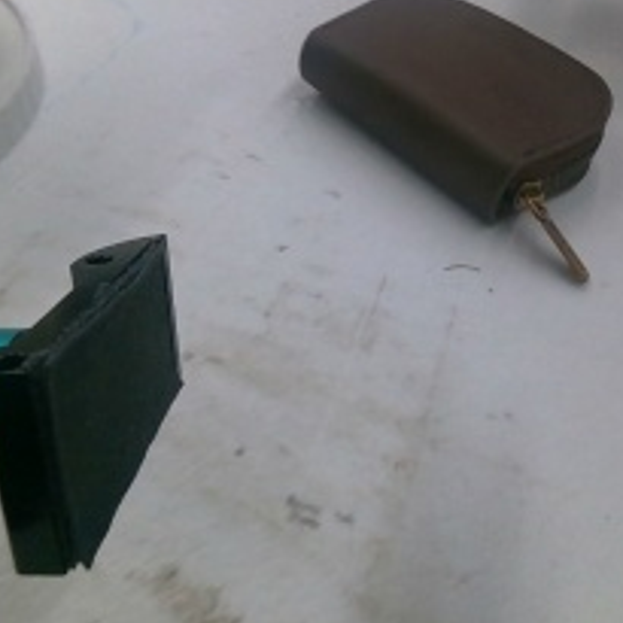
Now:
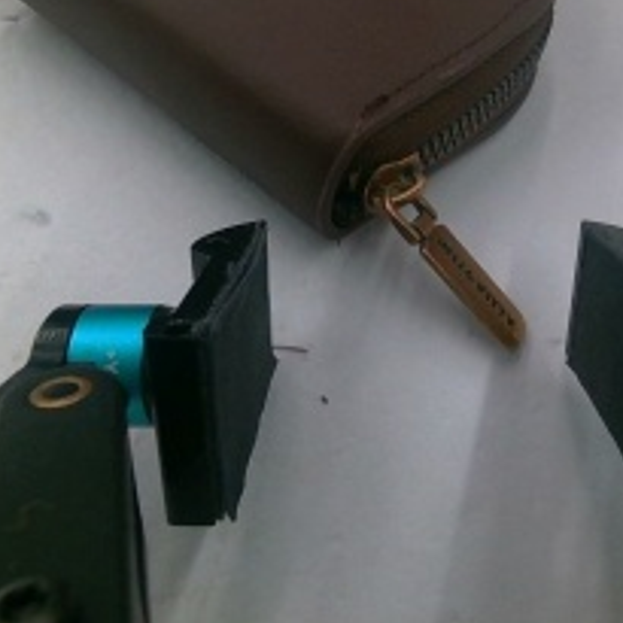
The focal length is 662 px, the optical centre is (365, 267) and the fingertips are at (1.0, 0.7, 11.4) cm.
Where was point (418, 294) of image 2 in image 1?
[533, 255]
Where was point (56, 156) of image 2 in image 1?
[337, 168]
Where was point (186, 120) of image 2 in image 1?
[416, 157]
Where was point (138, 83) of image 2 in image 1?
[389, 136]
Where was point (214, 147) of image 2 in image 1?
[429, 172]
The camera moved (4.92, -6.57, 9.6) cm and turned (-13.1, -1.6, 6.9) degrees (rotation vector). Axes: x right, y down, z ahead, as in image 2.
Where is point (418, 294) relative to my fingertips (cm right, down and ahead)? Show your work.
Match in image 1: (533, 255)
Lens distortion: small
With the camera's turn undone = (533, 255) rotated by (13.1, 1.6, -6.9) degrees = (547, 77)
Parallax in y = 77 - 294 = -217 px
Pixels from centre = 77 - 267 = -190 px
Depth = (focal length × move down - pixels from centre × move ahead) / parallax = (662 × (-6.57) - (-190) × 9.6) / (-217) = (-4349.34 - (-1824)) / (-217) = -2525.34 / (-217) = 11.6 cm
Right of the camera = (x - centre x) × depth / focal length = (418 - 365) × 11.6 / 662 = 0.9 cm
Down from the camera = (y - centre y) × depth / focal length = (294 - 267) × 11.6 / 662 = 0.5 cm
Offset = (right, down, depth) - fingertips = (0.9, 0.5, 11.6) - (1.0, 0.7, 11.4) = (-0.1, -0.2, 0.2) cm
Would closing now pinch that exact spot? yes
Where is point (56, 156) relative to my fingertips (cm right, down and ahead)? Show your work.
Match in image 1: (337, 168)
Lens distortion: small
With the camera's turn undone = (337, 168) rotated by (13.1, 1.6, -6.9) degrees = (332, 9)
Parallax in x = 332 - 56 = 276 px
Pixels from centre = 332 - 365 = -33 px
Depth = (focal length × move right - pixels from centre × move ahead) / parallax = (662 × 4.92 - (-33) × 9.6) / 276 = (3257.04 - (-316.8)) / 276 = 3573.84 / 276 = 12.9 cm
Right of the camera = (x - centre x) × depth / focal length = (56 - 365) × 12.9 / 662 = -6.0 cm
Down from the camera = (y - centre y) × depth / focal length = (156 - 267) × 12.9 / 662 = -2.2 cm
Offset = (right, down, depth) - fingertips = (-6.0, -2.2, 12.9) - (1.0, 0.7, 11.4) = (-7.0, -2.9, 1.5) cm
Would closing now pinch that exact spot? no
